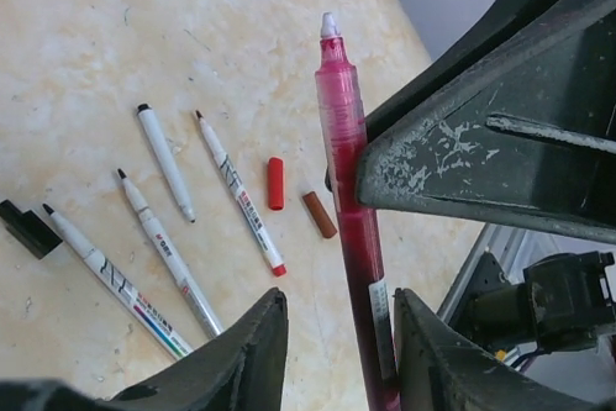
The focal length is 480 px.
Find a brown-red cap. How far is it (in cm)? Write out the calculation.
Pixel: (319, 216)
Edges: (306, 192), (332, 237)
Span in the image = √((332 - 306)² + (237 - 192)²) = 52 px
Physical span ≈ 4.4 cm
Depth = focal length · physical span / span in the image = 480 · 4.4 / 52 = 40.6 cm
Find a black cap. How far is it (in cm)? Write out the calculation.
Pixel: (24, 226)
Edges: (1, 201), (50, 250)
Span in the image = √((50 - 1)² + (250 - 201)²) = 69 px
Physical span ≈ 3.4 cm
Depth = focal length · physical span / span in the image = 480 · 3.4 / 69 = 23.7 cm
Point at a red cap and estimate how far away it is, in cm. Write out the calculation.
Pixel: (275, 183)
Edges: (275, 157), (275, 210)
Span in the image = 210 - 157 = 53 px
Physical span ≈ 4.4 cm
Depth = focal length · physical span / span in the image = 480 · 4.4 / 53 = 39.8 cm
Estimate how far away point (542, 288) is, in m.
0.456
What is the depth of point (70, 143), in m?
0.283
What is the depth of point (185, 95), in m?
0.353
